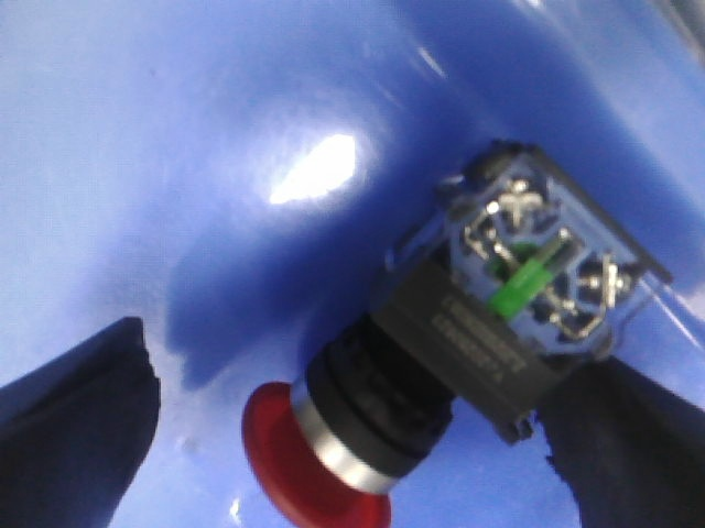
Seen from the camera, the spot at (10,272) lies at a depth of 5.1 inches.
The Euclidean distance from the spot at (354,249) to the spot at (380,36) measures 1.7 inches.
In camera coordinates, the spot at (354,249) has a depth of 4.7 inches.
